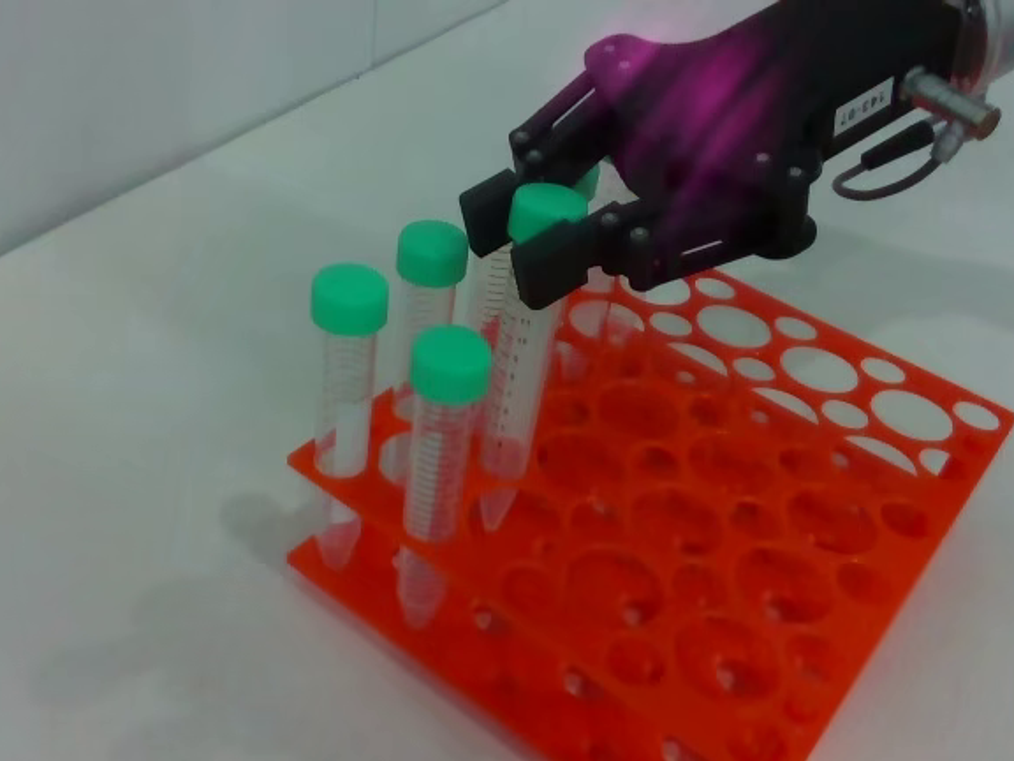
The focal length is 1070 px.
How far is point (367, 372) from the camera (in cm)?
29.2
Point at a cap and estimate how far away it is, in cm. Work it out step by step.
Pixel: (544, 208)
Edge pixels: (510, 221), (576, 191)
Size in pixels = √((576 − 510)² + (221 − 191)²) = 72 px
True size ≈ 1.9 cm
Depth = focal length × true size ÷ size in pixels = 1070 × 1.9 ÷ 72 = 28.2 cm
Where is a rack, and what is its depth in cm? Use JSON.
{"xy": [756, 599], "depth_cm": 32.9}
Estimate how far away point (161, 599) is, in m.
0.340
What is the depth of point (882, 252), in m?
0.572
